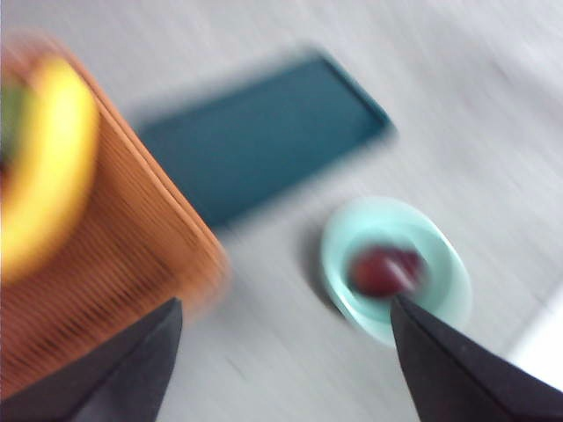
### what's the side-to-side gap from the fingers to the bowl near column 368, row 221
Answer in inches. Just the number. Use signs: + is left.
-3.3

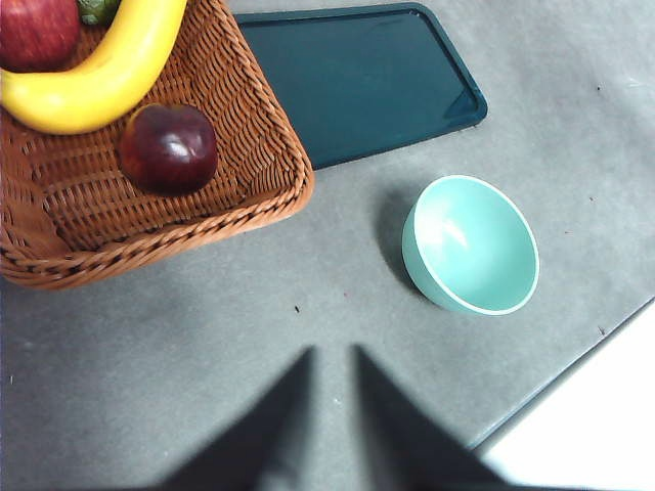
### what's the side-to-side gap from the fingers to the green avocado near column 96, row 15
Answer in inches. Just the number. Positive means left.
+6.8

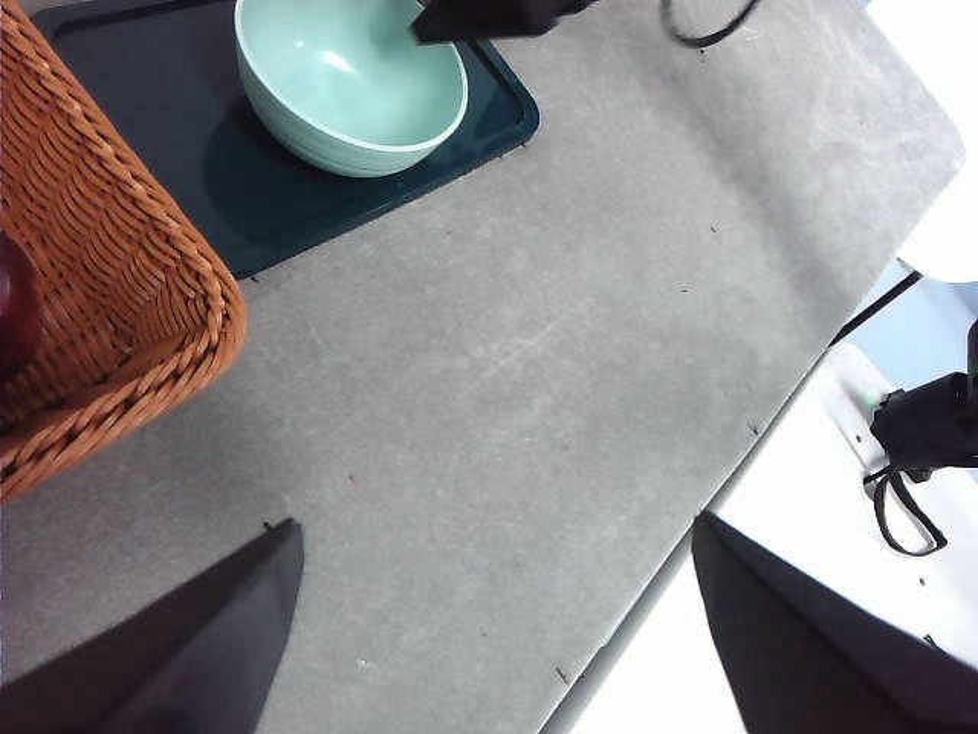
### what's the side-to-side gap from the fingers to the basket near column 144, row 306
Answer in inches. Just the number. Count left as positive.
+5.8

